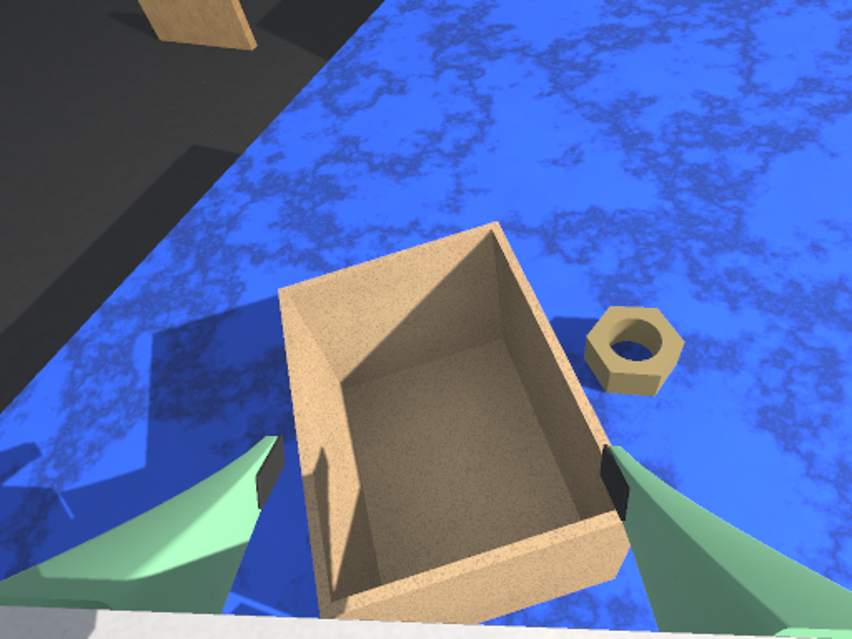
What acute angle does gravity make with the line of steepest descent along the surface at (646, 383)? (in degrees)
1

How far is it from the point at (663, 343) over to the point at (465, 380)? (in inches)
3.8

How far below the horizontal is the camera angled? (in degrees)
53

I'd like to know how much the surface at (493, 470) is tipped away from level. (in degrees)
0

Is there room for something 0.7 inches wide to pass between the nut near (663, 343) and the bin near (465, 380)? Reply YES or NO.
YES

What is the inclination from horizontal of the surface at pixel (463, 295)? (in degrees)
90

